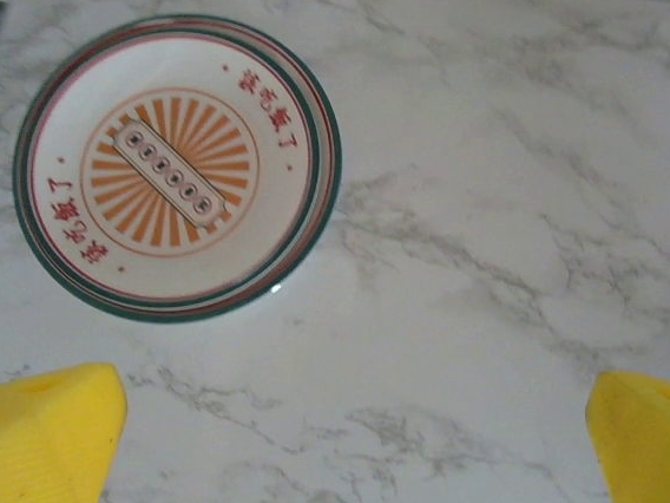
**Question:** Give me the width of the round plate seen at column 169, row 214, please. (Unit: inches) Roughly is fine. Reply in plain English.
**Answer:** Measured across, the round plate seen at column 169, row 214 comes to 8 in.

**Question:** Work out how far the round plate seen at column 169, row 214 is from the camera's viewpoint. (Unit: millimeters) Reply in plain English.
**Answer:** In this image, the depth of the round plate seen at column 169, row 214 is roughly 287 mm.

